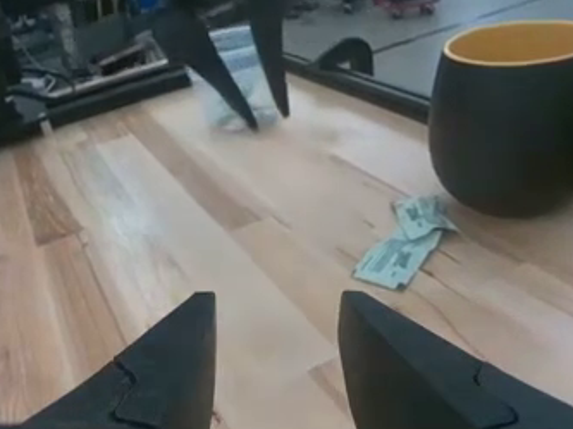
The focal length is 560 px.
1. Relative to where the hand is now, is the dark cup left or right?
right
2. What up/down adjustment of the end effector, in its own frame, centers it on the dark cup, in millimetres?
up: 11
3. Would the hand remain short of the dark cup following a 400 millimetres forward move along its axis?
No.
